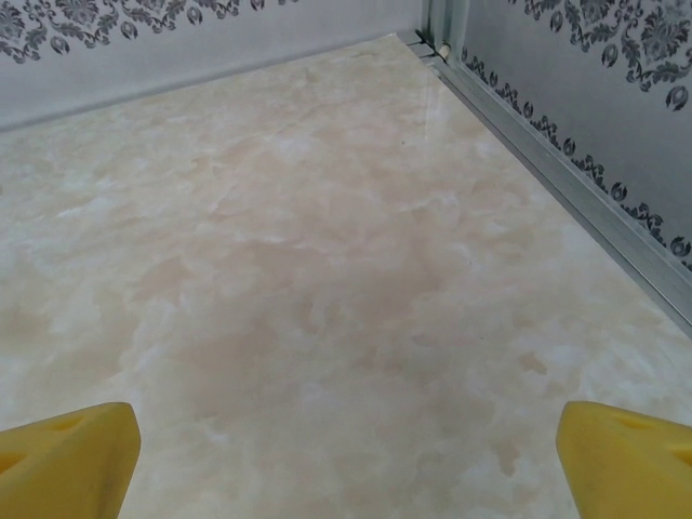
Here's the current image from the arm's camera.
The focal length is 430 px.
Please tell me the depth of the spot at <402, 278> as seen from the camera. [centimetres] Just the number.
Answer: 24.7
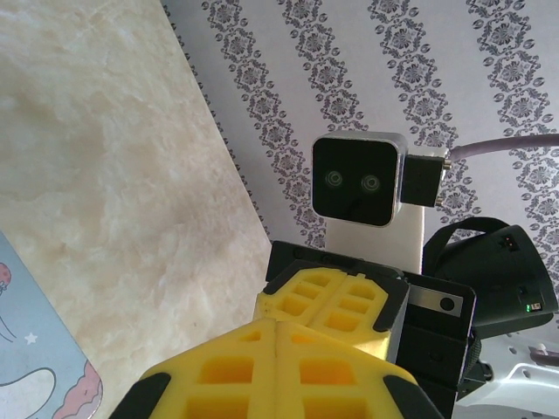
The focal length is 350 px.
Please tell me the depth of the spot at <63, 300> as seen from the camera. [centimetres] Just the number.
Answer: 27.6
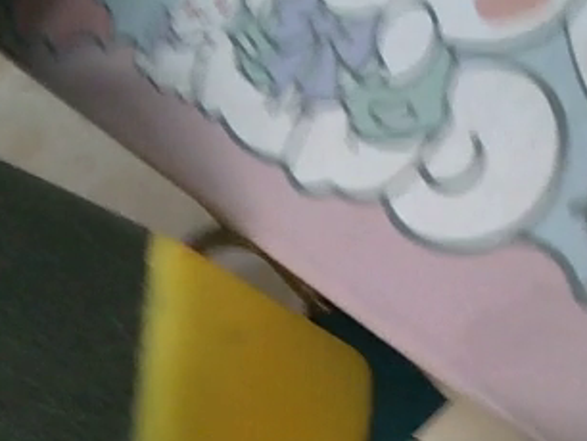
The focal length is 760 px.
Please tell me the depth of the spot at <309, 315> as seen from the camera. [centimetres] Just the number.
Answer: 11.3
